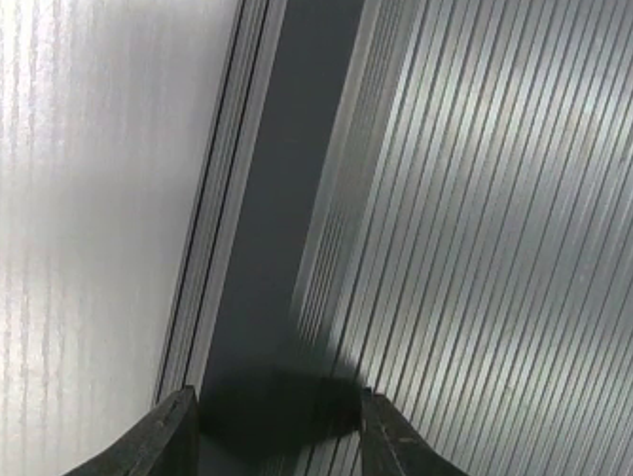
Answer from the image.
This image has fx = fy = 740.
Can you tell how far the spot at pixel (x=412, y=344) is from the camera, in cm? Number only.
15.5
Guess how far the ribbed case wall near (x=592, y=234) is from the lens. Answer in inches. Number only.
6.3
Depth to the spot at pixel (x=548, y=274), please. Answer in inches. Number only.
6.3
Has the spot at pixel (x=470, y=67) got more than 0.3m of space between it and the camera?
no
